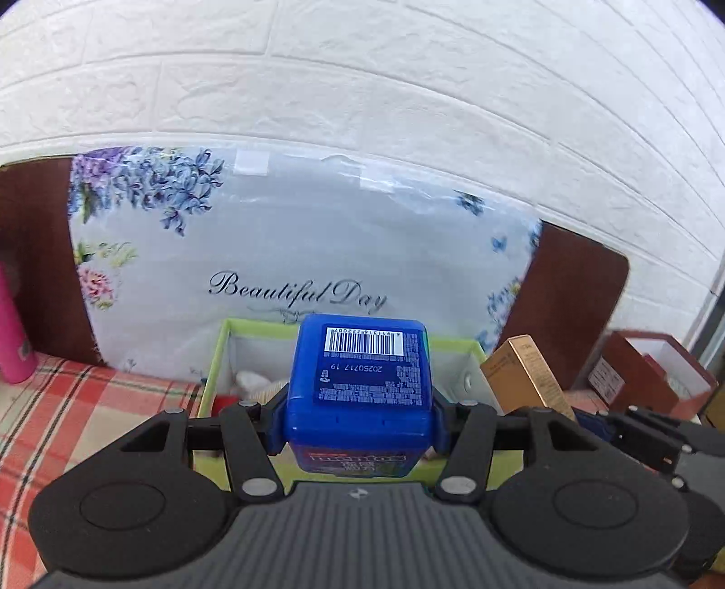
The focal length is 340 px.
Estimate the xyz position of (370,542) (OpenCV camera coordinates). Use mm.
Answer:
(2, 40, 46)

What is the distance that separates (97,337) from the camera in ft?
1.009

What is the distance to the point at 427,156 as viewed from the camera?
0.289m

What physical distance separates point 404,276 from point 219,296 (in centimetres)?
18.0

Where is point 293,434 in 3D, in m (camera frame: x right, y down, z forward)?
(-0.022, 0.044, 0.109)

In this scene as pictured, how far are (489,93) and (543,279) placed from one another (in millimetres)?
218

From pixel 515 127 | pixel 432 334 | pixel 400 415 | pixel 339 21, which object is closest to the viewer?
pixel 400 415

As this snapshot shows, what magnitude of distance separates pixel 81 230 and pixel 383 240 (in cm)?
30.1

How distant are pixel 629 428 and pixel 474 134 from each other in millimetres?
280

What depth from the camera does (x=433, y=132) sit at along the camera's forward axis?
0.277 m

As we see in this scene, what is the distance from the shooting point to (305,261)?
0.989 feet

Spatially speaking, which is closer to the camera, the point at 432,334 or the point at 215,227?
the point at 215,227

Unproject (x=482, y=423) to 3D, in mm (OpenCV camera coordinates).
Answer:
(36, 33, 87)

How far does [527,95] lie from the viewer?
0.855 feet

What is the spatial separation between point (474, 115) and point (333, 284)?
0.707 ft

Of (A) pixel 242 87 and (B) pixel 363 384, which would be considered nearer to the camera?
(B) pixel 363 384

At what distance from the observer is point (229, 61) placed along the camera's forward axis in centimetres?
21.7

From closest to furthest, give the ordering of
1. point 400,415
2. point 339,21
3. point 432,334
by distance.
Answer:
point 400,415, point 339,21, point 432,334

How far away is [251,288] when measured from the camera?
12.10 inches

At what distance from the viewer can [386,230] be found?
0.298 m

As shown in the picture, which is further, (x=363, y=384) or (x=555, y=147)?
(x=555, y=147)

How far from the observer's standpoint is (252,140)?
26.0cm

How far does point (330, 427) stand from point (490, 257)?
278 millimetres
